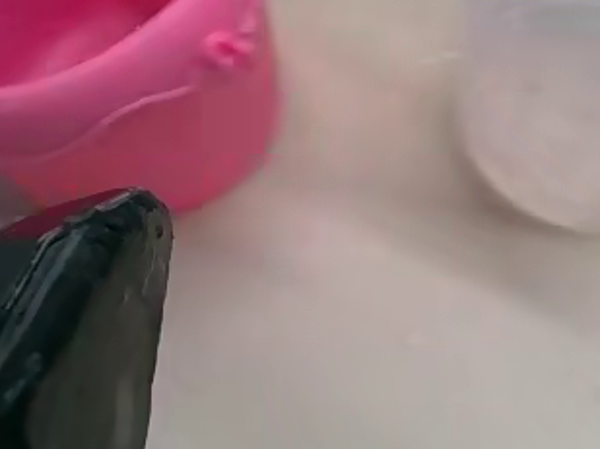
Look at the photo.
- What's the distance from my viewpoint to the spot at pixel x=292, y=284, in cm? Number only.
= 21.4
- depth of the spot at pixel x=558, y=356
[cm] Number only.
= 19.4
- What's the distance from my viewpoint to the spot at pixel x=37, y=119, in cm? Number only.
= 15.4
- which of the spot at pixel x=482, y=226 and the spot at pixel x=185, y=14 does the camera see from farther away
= spot at pixel x=482, y=226
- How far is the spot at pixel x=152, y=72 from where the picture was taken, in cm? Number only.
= 15.5
